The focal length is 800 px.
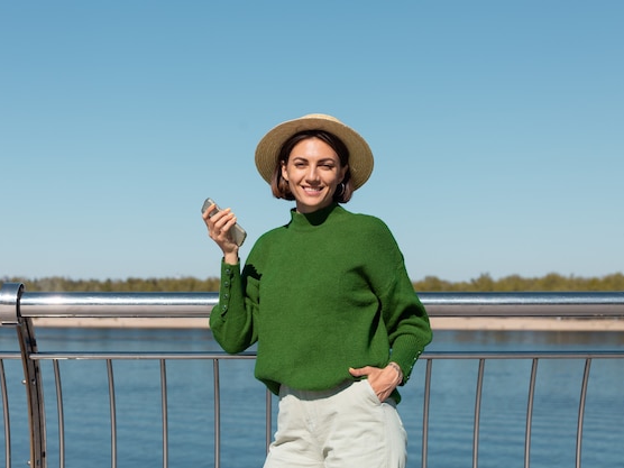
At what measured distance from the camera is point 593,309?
10.7ft

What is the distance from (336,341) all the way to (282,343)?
17 cm

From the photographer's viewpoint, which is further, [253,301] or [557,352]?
[557,352]

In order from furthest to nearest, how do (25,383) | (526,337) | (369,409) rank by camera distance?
(526,337) > (25,383) > (369,409)

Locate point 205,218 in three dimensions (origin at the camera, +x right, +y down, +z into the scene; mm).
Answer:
(-321, -48, 2415)

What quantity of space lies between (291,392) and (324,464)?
238 mm

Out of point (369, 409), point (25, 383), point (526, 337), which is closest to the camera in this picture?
point (369, 409)

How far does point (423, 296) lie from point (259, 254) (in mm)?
827

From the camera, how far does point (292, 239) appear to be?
2500mm

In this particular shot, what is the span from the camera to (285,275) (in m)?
2.44

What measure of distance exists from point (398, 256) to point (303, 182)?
38 centimetres

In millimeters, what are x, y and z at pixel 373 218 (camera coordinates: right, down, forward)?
(190, -49, 2483)

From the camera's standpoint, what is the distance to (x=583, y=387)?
11.6 ft

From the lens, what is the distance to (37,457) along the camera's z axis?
3.41 meters

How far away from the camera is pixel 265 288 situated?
8.11 ft

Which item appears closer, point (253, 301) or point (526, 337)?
point (253, 301)

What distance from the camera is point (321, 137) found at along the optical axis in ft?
8.36

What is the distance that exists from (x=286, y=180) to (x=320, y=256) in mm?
363

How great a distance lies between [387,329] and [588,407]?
20687 millimetres

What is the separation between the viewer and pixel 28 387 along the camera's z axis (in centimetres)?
333

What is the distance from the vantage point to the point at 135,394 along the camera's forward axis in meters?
23.9

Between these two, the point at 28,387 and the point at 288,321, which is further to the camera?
the point at 28,387

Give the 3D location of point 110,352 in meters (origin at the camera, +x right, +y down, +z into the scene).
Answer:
(-0.84, 0.50, 3.33)
